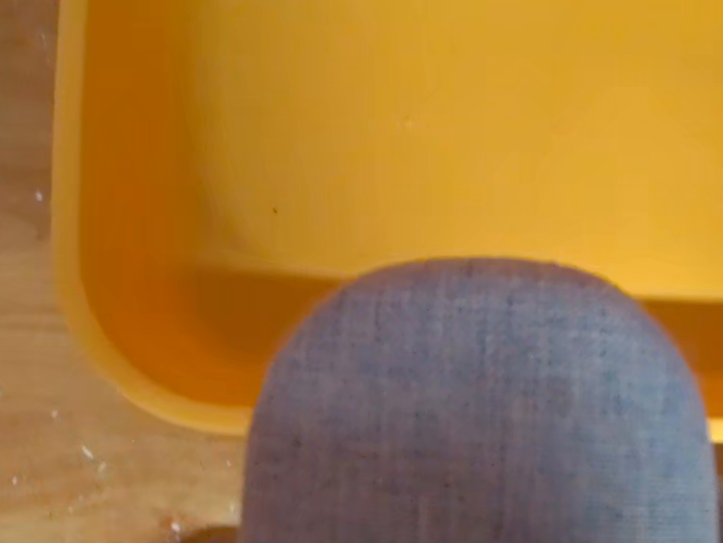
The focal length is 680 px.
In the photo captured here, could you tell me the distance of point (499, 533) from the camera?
0.072 metres

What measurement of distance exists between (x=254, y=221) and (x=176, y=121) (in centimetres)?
4.8

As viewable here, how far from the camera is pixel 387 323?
0.274ft

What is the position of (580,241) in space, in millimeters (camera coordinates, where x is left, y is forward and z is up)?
(-99, 296, 12)

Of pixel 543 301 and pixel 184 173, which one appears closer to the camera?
pixel 543 301

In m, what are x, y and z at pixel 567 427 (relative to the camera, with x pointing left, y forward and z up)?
(-0.024, 0.075, -0.017)

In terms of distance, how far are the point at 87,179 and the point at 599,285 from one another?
181 mm

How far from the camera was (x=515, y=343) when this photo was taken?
79 mm

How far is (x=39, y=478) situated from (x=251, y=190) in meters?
0.130

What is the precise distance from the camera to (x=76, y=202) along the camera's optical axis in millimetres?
217

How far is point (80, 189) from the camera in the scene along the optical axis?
218 mm

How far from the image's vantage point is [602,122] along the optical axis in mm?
308

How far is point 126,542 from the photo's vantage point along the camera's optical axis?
26.3 centimetres

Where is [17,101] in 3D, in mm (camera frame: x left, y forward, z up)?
(130, 296, 59)

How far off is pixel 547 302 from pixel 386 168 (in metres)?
0.221

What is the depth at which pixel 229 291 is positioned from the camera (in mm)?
282

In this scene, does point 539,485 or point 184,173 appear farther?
point 184,173

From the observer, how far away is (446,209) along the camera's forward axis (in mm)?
296

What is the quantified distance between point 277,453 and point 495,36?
0.268 m
